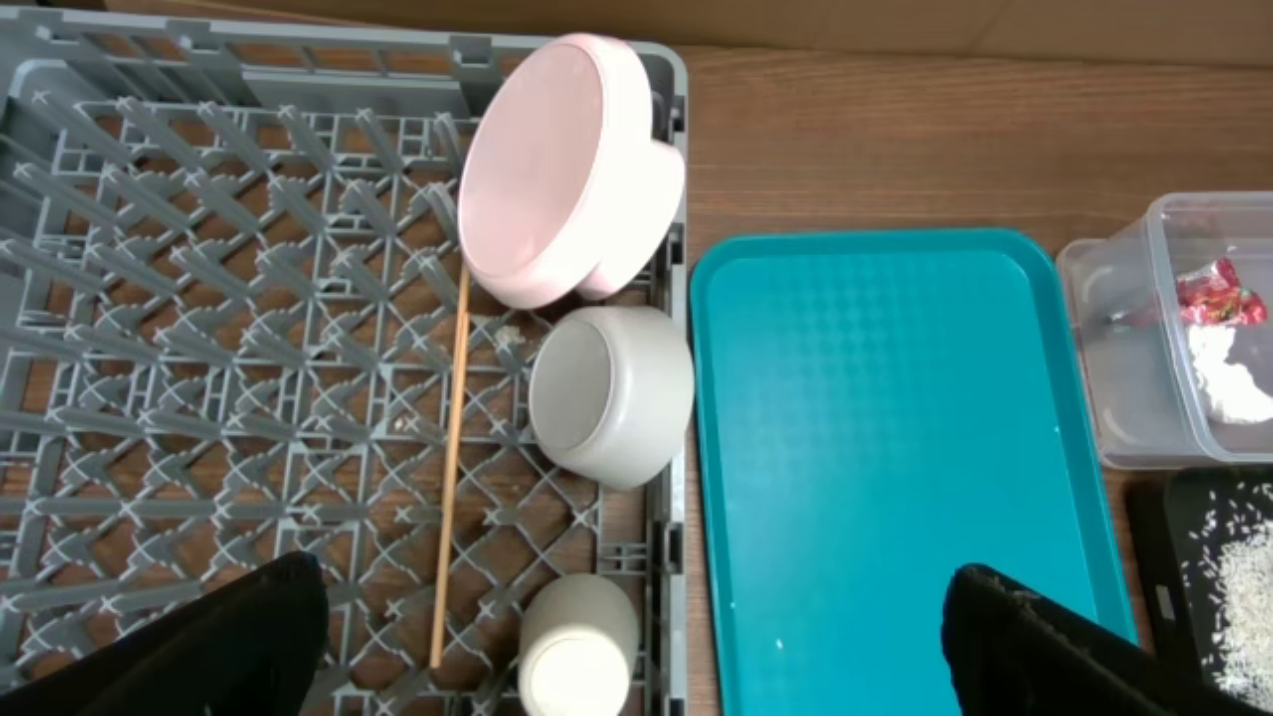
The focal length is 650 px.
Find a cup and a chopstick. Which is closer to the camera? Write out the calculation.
Cup: pixel (611, 376), depth ≈ 36.3 cm
Chopstick: pixel (462, 307), depth ≈ 47.4 cm
Comparison: 36.3 < 47.4
Answer: cup
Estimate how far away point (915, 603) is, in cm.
47.1
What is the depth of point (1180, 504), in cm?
49.3
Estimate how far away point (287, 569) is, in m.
0.086
